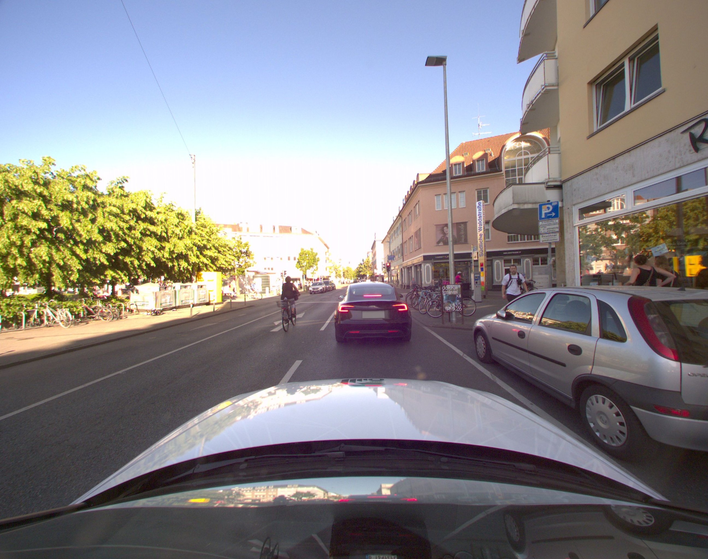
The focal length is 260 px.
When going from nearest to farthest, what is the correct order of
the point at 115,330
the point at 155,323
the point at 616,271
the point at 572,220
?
the point at 616,271 → the point at 572,220 → the point at 115,330 → the point at 155,323

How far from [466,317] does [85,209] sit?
1734cm

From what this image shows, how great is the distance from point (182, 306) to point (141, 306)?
2.31 metres

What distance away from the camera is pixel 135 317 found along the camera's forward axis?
13126 mm

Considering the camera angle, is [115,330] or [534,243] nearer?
[115,330]

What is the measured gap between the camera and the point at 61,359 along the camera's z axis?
20.3 ft

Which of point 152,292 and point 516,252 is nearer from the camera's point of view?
point 152,292

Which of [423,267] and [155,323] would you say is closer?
[155,323]

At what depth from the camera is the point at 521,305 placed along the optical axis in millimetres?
3825

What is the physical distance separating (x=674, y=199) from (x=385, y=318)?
6547 mm

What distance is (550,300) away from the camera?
3241mm

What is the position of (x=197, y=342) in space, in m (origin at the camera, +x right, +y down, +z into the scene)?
(-4.24, 1.68, 6.94)

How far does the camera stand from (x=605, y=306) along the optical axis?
2483mm

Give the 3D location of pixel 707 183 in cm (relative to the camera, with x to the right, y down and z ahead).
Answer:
(663, -178, 504)

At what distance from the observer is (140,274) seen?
1478 centimetres

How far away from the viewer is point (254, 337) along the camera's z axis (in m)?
7.39

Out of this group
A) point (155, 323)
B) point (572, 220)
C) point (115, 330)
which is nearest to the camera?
point (572, 220)

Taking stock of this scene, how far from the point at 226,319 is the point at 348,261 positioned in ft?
174

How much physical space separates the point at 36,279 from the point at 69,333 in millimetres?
2981

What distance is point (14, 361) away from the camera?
594 cm

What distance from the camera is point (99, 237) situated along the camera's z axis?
11.6m

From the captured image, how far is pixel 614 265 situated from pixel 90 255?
1947cm

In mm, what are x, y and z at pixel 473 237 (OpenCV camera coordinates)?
(11103, -3863, 25634)
